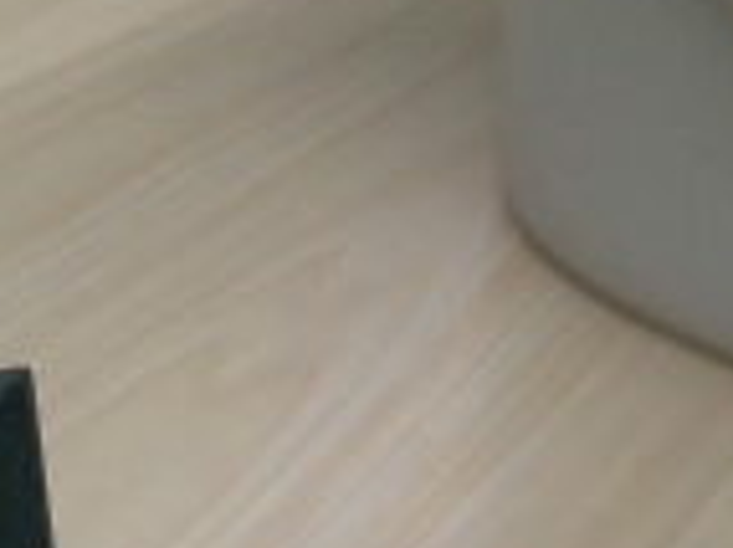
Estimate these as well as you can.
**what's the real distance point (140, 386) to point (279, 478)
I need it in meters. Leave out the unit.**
0.041

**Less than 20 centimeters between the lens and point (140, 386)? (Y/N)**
N

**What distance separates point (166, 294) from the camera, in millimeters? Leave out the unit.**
272

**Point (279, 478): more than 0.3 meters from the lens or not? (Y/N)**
N

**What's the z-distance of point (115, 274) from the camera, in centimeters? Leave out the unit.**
27.7

